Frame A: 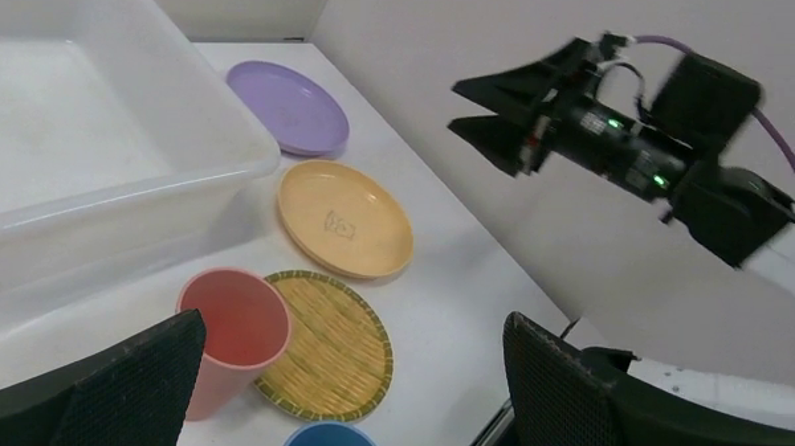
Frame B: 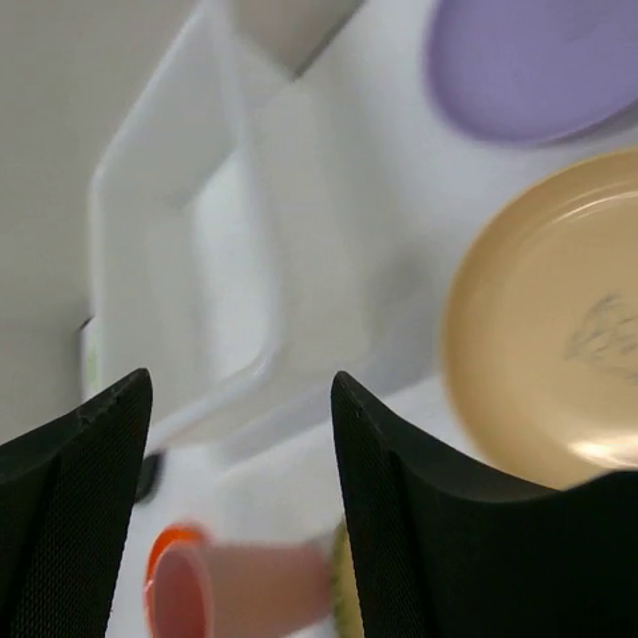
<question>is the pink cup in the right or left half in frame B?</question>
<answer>Left.</answer>
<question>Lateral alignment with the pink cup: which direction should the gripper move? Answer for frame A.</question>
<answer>Left.</answer>
